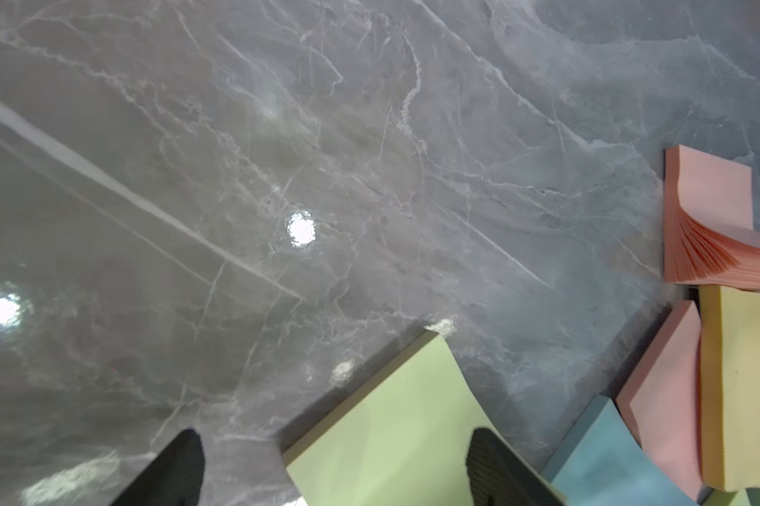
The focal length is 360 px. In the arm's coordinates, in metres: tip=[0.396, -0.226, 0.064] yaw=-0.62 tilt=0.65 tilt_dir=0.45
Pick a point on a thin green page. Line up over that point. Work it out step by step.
Thin green page: at (376, 466)
Spot straight below the gripper: (296, 395)
Error right in the image ≈ 0.029 m
Error up in the image ≈ -0.026 m
Image right, in the arm's axes = (cos(yaw), sin(yaw)) = (cos(-0.62), sin(-0.62)) = (0.814, -0.581)
Image up, in the arm's axes = (-sin(yaw), cos(yaw)) = (0.581, 0.814)
Move = error right * image right + error up * image up = 0.029 * (0.814, -0.581) + (-0.026) * (0.581, 0.814) = (0.009, -0.038) m
Goal = tip + move = (0.396, -0.226) + (0.009, -0.038) = (0.405, -0.264) m
Length of the move = sqrt(0.009^2 + (-0.038)^2) = 0.039 m
Lined up before the move (within 0.02 m)? 0.039 >= 0.02, so no
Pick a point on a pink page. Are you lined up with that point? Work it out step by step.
Pink page: at (657, 401)
Spot straight below the gripper: (296, 395)
Error right in the image ≈ 0.195 m
Error up in the image ≈ -0.020 m
Image right, in the arm's axes = (cos(yaw), sin(yaw)) = (cos(-0.62), sin(-0.62)) = (0.814, -0.581)
Image up, in the arm's axes = (-sin(yaw), cos(yaw)) = (0.581, 0.814)
Move = error right * image right + error up * image up = 0.195 * (0.814, -0.581) + (-0.020) * (0.581, 0.814) = (0.147, -0.130) m
Goal = tip + move = (0.396, -0.226) + (0.147, -0.130) = (0.543, -0.356) m
Length of the move = sqrt(0.147^2 + (-0.130)^2) = 0.196 m
Lined up (within 0.02 m)? 0.196 >= 0.02, so no
